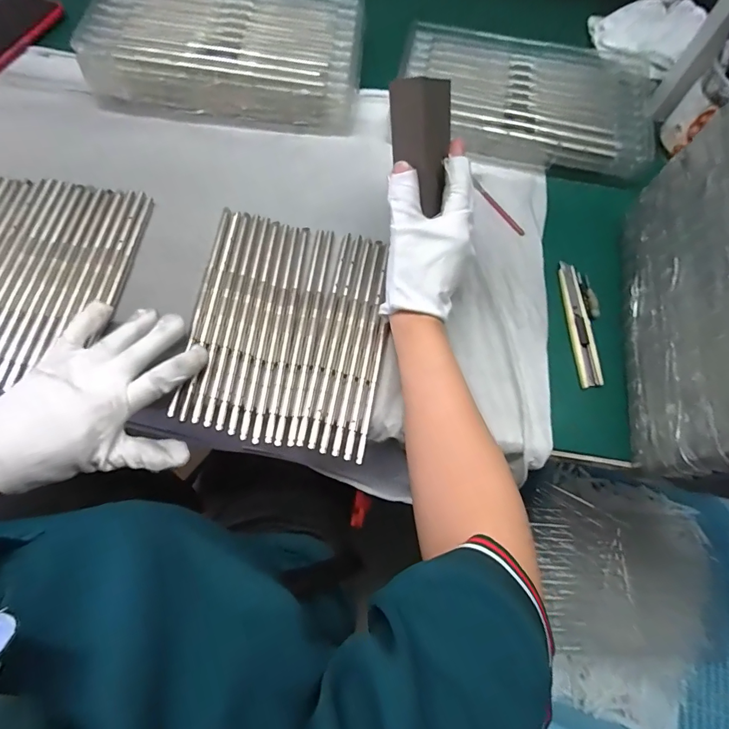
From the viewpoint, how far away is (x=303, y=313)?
39.0cm

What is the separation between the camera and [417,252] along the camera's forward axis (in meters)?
0.33

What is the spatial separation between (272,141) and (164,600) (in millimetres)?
458

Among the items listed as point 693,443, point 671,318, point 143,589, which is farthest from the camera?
point 671,318

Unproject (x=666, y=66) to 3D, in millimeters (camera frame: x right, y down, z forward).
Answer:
(347, -342, 495)

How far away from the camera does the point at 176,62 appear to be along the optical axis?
447 mm

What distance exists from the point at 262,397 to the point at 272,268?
126 millimetres

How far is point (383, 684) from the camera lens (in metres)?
0.16

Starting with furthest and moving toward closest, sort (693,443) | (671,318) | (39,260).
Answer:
(39,260)
(671,318)
(693,443)

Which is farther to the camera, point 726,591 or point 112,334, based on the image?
point 726,591

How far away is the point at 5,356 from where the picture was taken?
0.36 m

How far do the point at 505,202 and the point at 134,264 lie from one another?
0.38 m

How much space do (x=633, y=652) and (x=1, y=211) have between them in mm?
848

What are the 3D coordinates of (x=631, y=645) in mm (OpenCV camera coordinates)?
(328, 345, 528)

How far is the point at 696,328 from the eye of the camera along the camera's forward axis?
307 millimetres

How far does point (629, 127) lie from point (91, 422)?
0.59m

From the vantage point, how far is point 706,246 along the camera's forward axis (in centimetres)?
31.6

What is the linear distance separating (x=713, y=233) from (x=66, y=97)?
641mm

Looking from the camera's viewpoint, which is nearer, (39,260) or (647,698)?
(39,260)

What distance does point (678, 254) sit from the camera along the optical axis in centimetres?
34.1

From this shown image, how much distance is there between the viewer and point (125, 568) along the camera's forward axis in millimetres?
223

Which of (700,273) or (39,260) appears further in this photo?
(39,260)

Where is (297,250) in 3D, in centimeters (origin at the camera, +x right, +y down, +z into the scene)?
(-6.5, -11.1, 41.9)
